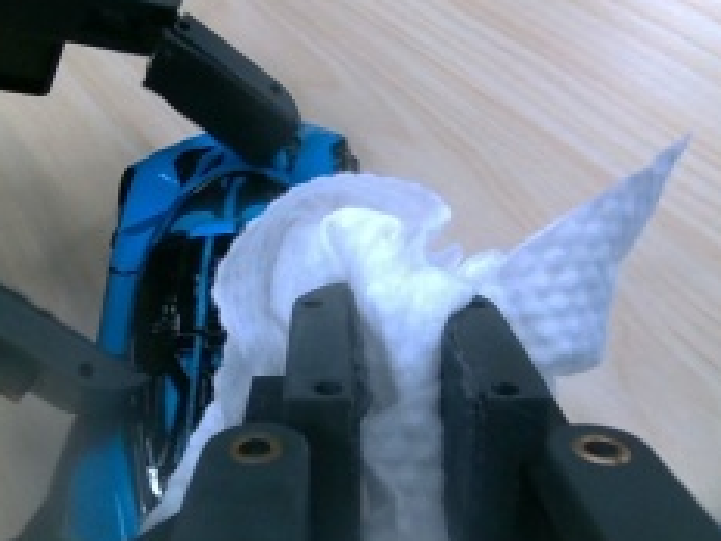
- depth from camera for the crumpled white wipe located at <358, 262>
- 0.093 m
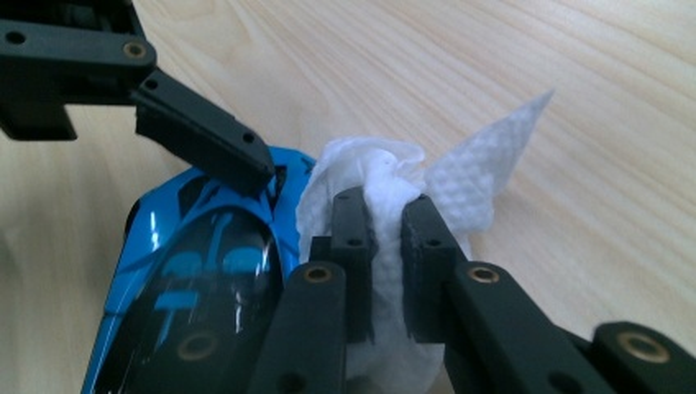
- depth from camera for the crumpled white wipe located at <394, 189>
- 0.086 m
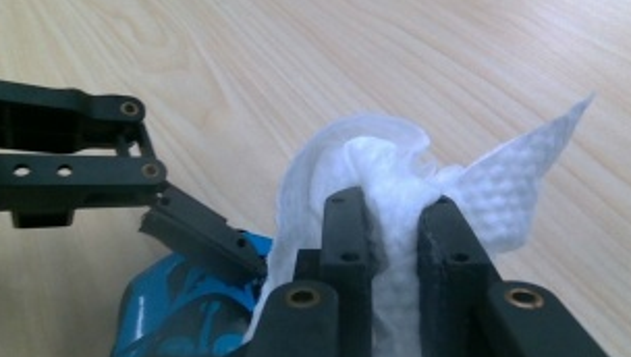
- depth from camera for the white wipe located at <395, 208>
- 0.082 m
